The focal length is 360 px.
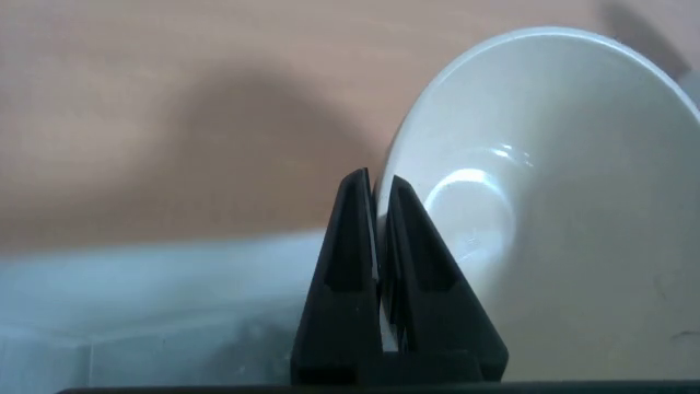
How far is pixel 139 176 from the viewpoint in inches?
7.83

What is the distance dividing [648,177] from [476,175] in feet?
0.226

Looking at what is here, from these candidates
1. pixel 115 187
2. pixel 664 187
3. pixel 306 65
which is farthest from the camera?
pixel 306 65

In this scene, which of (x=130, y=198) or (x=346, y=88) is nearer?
(x=130, y=198)

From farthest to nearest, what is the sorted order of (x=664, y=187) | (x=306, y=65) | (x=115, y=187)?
1. (x=306, y=65)
2. (x=115, y=187)
3. (x=664, y=187)

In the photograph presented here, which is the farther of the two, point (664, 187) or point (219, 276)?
point (219, 276)

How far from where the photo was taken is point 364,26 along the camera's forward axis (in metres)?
0.307

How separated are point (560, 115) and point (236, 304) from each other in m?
0.190

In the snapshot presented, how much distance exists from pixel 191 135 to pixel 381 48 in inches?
6.93

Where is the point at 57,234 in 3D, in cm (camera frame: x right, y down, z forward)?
(-14.6, 1.6, 17.7)

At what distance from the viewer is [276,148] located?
0.775 ft

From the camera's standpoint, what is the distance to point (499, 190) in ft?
0.566

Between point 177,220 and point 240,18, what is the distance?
0.157m

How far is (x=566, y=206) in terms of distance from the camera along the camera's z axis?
167 millimetres

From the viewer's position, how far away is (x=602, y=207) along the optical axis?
160 mm

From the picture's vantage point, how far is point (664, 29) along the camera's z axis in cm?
58.6

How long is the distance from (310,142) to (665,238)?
19.6 centimetres

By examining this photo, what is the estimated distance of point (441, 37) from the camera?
1.122 ft

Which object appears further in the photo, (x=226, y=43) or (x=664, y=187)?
(x=226, y=43)

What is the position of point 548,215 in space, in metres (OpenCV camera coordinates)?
(0.095, 0.006, 0.170)

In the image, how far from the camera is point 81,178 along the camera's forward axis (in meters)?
0.188

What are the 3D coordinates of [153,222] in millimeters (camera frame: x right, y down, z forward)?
(-107, 11, 195)
